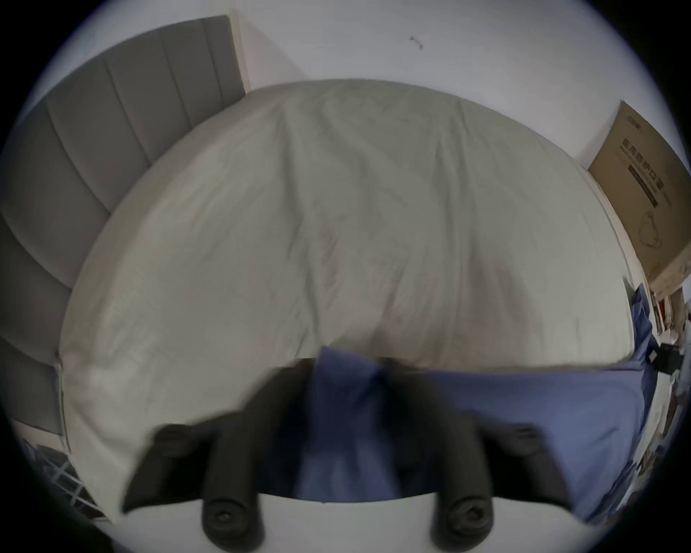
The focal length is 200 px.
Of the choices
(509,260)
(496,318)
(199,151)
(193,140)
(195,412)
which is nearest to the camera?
(195,412)

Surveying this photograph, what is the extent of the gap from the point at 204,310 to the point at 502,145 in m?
0.498

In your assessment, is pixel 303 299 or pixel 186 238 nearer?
pixel 303 299

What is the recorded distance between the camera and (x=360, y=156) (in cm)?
19.8

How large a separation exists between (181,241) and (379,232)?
0.180 m

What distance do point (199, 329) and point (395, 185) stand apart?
0.659ft

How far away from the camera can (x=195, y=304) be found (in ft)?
0.410

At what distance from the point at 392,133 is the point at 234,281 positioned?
0.262 meters

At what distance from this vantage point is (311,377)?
3.53 inches

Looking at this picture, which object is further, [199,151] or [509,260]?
[199,151]

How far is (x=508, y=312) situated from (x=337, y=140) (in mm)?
253

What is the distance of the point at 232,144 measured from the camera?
9.12 inches

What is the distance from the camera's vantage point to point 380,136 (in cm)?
22.4

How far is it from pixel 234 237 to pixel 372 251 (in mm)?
111

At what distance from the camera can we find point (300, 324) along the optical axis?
12.0 cm

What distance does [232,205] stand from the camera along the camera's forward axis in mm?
168

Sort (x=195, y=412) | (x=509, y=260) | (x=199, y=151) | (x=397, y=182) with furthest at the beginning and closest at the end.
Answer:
(x=199, y=151), (x=397, y=182), (x=509, y=260), (x=195, y=412)

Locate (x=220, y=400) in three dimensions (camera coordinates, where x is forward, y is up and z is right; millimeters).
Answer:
(97, -77, -79)

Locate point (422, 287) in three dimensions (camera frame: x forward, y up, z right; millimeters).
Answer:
(131, -6, 51)

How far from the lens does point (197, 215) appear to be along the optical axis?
6.50 inches

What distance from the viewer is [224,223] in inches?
6.23

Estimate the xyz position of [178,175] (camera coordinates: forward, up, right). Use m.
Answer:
(0.209, 0.149, -0.244)

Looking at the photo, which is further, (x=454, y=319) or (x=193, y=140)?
(x=193, y=140)
